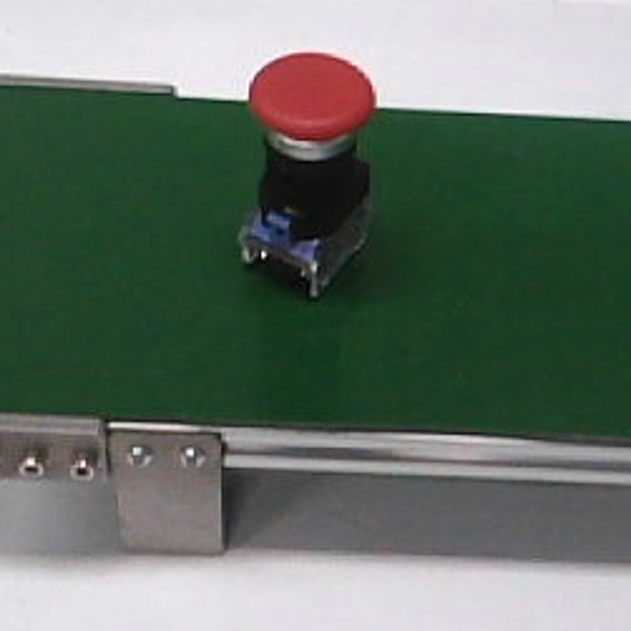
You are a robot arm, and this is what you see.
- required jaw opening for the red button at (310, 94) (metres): 0.037
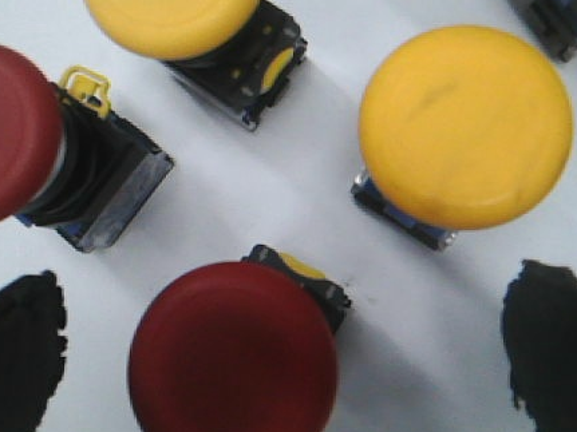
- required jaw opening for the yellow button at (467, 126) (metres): 0.038
